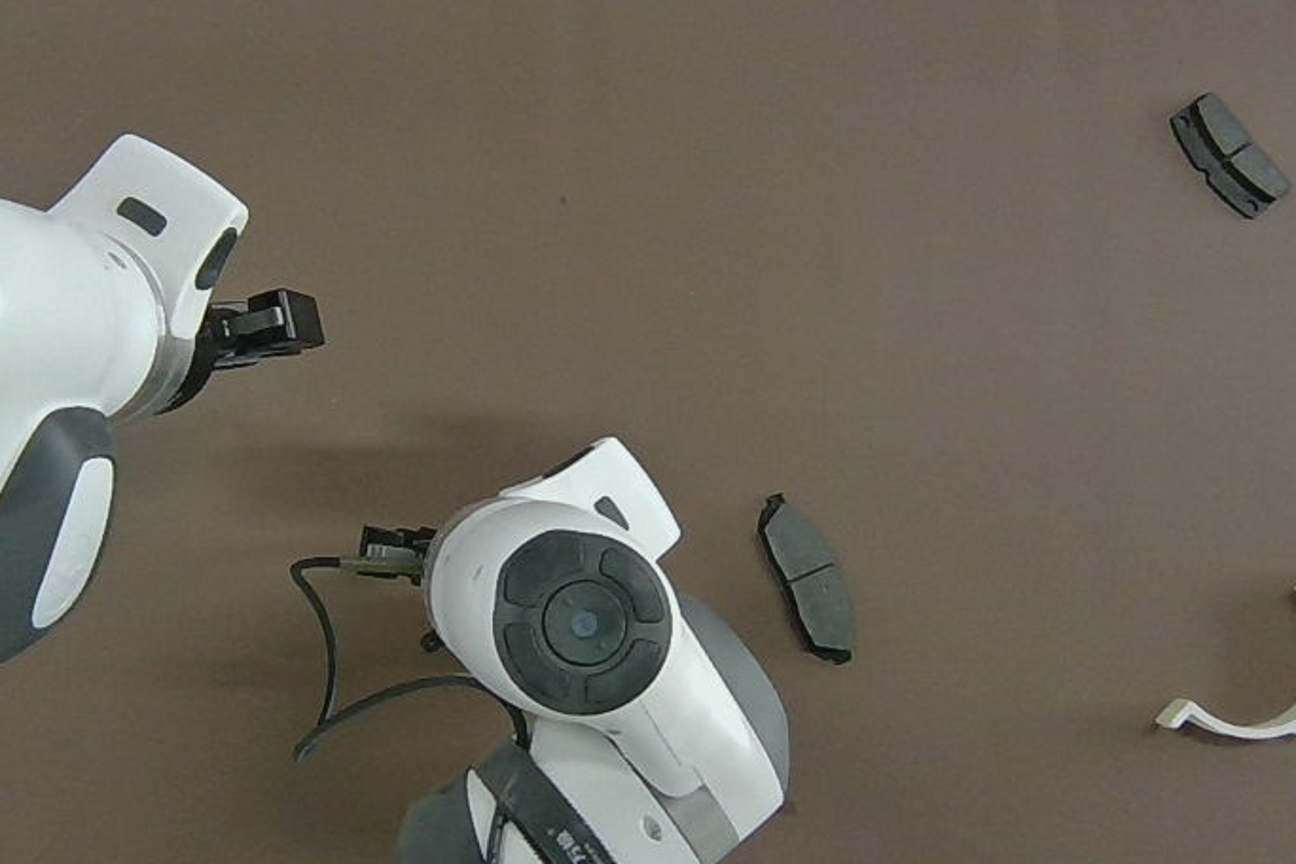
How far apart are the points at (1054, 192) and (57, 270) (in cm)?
68.7
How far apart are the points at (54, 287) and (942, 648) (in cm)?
62.0
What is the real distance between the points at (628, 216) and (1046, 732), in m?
0.45
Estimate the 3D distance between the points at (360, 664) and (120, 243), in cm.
38.1
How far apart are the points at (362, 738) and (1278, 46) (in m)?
0.80
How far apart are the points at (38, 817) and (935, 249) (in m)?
0.71
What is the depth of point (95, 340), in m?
0.50
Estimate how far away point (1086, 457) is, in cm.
88.6
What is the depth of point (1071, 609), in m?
0.86
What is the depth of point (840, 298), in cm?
89.4
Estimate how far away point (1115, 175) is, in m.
0.91
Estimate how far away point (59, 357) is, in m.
0.47
